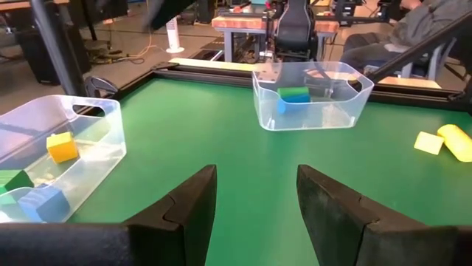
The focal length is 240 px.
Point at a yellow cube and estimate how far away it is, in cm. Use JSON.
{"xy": [61, 147], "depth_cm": 34.3}
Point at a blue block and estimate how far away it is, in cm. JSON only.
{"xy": [45, 205], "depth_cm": 24.1}
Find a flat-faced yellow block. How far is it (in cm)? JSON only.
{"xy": [428, 143], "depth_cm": 37.1}
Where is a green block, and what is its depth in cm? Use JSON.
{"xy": [289, 91], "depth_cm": 48.7}
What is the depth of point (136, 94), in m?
0.55
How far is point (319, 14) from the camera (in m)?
1.50
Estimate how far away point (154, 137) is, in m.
0.41
